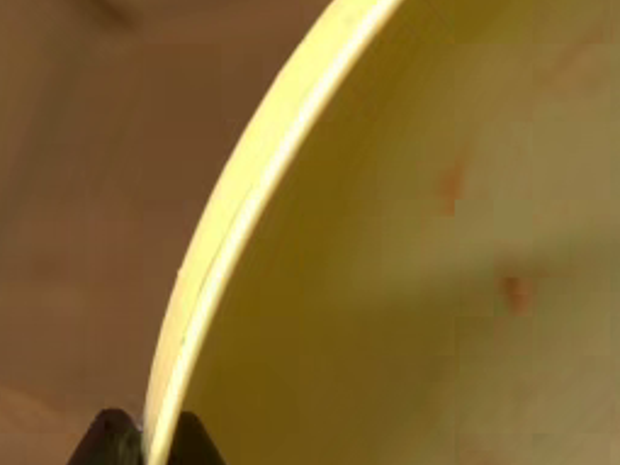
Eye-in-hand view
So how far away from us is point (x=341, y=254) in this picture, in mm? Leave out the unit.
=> 106
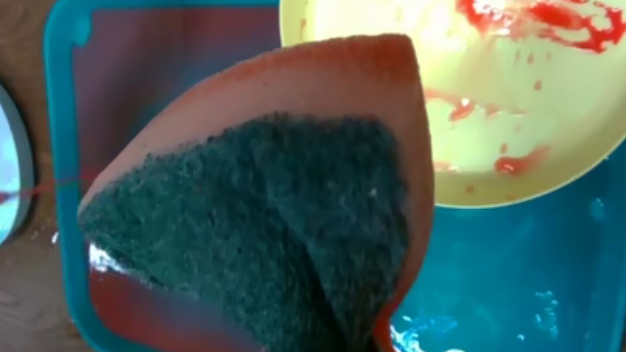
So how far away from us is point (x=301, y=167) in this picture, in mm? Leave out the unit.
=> 72
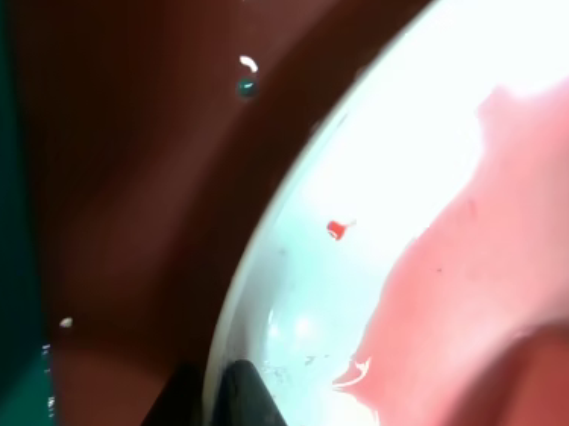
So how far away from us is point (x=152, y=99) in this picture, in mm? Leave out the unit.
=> 76
